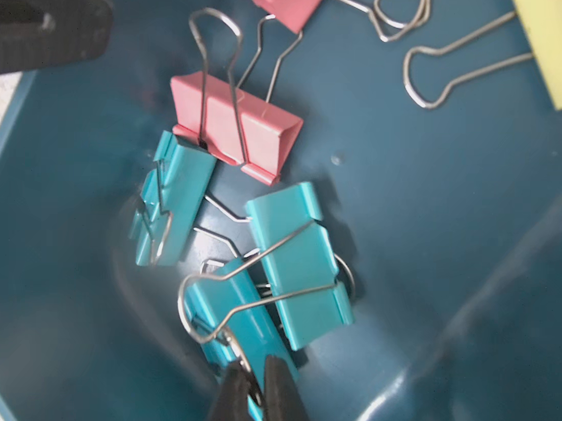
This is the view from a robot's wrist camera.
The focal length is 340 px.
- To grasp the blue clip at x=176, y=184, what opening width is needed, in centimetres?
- 2.7 cm
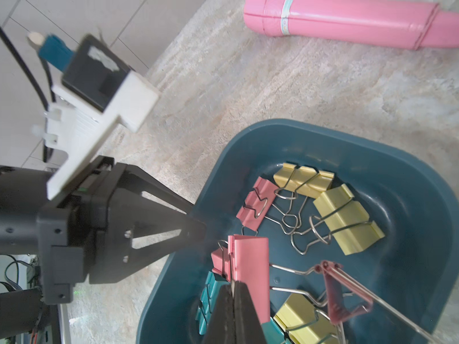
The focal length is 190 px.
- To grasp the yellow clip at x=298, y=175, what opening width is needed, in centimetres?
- 2.6 cm
